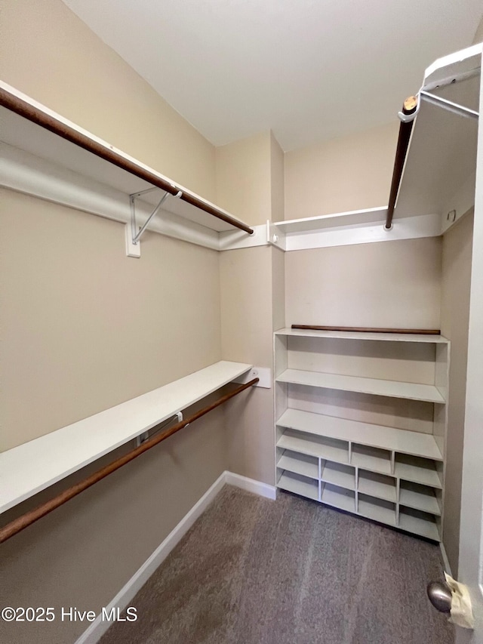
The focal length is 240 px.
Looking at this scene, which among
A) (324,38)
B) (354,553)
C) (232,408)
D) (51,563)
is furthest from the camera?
(232,408)

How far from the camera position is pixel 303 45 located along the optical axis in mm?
1165

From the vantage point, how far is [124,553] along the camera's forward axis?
1.22 metres

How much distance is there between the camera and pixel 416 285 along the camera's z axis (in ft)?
5.38

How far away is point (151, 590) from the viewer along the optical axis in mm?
1294

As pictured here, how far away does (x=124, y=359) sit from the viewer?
3.97 feet

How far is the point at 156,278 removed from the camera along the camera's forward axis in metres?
1.38

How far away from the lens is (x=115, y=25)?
3.42 ft

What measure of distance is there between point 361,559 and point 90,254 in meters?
2.20

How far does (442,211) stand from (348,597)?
2211 millimetres

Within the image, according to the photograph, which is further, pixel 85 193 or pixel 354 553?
pixel 354 553

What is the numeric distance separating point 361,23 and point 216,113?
0.85 metres

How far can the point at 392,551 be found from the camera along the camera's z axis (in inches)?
57.8

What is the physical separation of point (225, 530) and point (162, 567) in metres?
0.42

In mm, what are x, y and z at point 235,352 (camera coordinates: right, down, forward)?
(-51, 247, 1951)

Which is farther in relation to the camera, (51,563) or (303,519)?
(303,519)

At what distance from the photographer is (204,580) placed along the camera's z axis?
4.40ft

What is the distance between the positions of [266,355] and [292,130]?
5.32ft

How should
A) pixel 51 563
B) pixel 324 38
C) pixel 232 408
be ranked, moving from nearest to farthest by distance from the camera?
pixel 51 563 < pixel 324 38 < pixel 232 408

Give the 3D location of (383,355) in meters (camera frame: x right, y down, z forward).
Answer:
(1.01, 0.24, 1.74)

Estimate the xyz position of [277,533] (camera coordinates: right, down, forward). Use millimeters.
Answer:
(235, 1388, 1603)

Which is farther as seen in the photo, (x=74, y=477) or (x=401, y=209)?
(x=401, y=209)

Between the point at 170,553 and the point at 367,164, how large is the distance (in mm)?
2862
